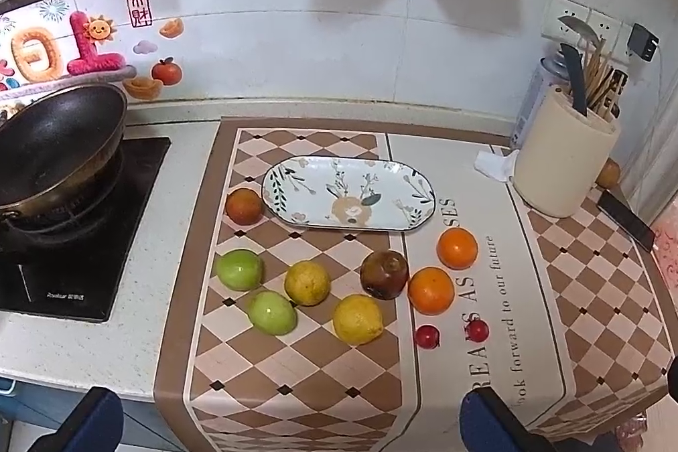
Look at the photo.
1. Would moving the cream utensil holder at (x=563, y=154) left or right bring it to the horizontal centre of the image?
left
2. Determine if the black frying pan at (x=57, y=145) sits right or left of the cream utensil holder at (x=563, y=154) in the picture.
left
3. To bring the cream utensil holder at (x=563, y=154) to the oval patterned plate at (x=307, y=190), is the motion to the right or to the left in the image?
left
